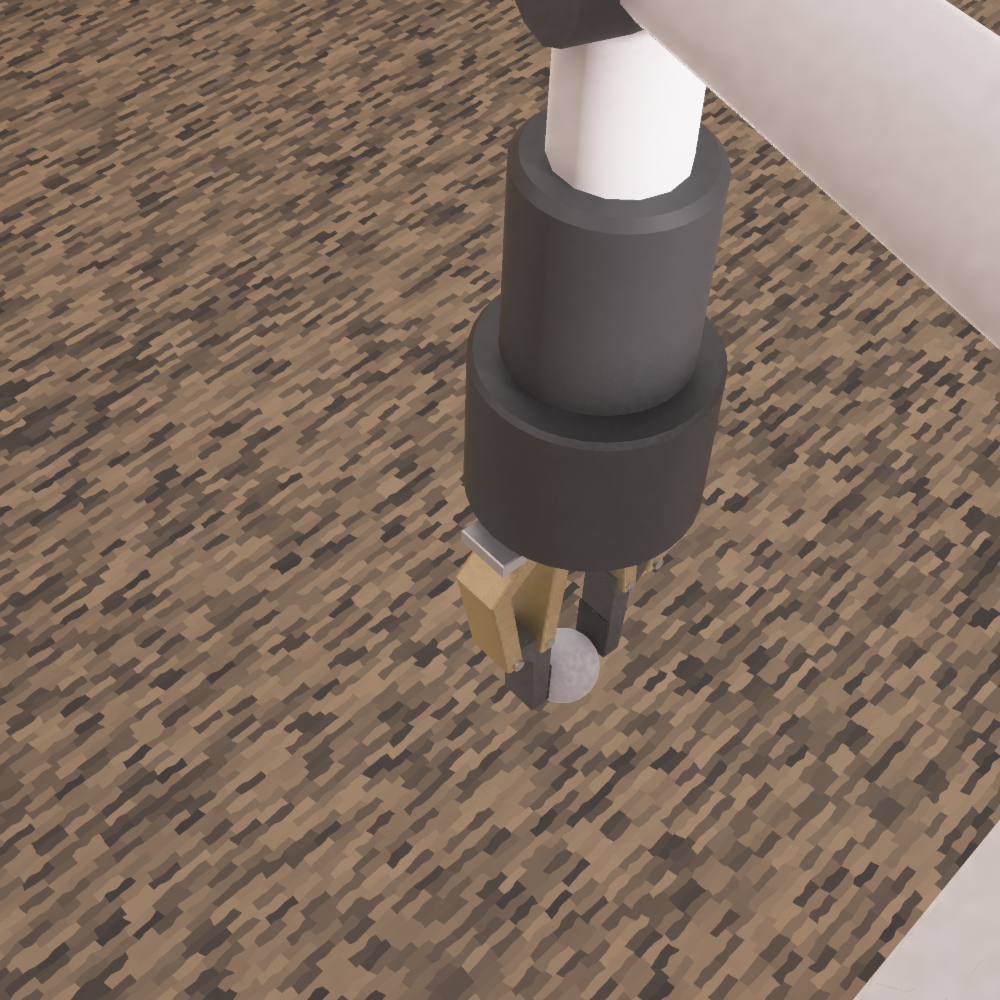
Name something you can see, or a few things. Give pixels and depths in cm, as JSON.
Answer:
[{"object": "ball", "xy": [572, 666], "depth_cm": 60.1}]

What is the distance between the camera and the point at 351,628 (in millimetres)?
1874

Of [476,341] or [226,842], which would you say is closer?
[476,341]

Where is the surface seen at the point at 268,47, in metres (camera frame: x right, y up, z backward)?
(-0.408, 0.797, -2.766)

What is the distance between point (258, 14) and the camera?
9.327 feet

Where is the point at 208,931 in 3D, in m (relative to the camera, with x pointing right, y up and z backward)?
(-0.297, -0.440, -1.601)

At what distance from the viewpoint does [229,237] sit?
2.391 meters

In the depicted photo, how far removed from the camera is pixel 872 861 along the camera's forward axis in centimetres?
166.5

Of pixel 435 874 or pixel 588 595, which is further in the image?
pixel 435 874

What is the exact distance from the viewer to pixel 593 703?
180.2 cm

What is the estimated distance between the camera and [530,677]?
0.583 meters

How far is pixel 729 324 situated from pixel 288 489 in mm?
691

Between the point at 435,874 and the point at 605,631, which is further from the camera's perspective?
the point at 435,874

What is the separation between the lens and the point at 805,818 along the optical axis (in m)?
1.701

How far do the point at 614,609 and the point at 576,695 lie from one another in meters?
0.038

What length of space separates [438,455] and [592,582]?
4.878 ft

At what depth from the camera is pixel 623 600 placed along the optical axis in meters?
0.597

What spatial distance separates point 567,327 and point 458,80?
2.359 metres
